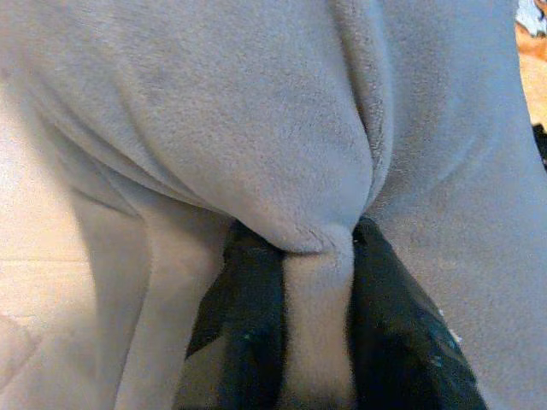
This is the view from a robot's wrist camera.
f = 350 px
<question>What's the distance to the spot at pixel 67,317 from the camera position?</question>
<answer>0.109 m</answer>
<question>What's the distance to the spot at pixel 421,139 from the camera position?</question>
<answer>0.089 m</answer>
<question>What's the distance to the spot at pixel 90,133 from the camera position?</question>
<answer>0.071 m</answer>
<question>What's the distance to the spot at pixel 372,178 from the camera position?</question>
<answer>0.077 m</answer>
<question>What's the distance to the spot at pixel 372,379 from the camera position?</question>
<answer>0.061 m</answer>
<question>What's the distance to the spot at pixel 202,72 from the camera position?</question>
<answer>0.061 m</answer>
